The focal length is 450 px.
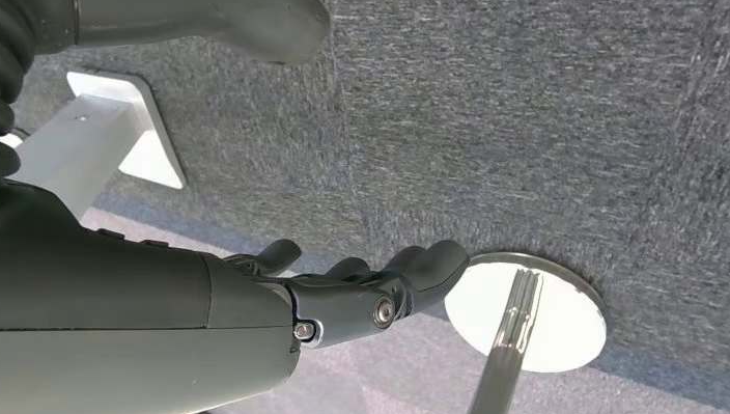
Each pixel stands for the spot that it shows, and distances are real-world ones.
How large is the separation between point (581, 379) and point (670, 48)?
2.183 feet

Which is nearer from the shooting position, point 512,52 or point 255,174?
point 512,52

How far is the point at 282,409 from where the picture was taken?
1743mm

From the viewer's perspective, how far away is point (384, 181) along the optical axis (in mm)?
831

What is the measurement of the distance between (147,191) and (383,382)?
0.860 metres

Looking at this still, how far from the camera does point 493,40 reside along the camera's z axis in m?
0.606

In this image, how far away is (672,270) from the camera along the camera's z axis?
69.8cm

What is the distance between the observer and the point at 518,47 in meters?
0.597

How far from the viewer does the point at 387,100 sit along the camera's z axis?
2.384ft

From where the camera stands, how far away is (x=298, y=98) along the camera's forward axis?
800 mm

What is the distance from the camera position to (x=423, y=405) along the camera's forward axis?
49.38 inches

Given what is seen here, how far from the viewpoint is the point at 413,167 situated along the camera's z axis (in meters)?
0.787

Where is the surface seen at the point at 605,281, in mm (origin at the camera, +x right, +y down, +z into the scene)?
(398, 125, 760)

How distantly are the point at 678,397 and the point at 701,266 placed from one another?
0.323m

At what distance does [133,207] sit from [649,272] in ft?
4.232

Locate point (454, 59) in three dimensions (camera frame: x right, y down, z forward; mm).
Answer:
(125, -207, 641)

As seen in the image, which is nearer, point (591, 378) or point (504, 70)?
point (504, 70)

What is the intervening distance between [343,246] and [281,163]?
23.0 centimetres

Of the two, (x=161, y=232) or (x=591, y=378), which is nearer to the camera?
(x=591, y=378)

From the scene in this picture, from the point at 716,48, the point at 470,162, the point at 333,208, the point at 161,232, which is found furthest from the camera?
the point at 161,232

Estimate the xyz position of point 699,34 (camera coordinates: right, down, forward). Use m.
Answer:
(0.368, -0.190, 0.515)

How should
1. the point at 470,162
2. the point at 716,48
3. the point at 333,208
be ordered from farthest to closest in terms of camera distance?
the point at 333,208 → the point at 470,162 → the point at 716,48

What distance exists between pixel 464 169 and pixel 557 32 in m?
0.247
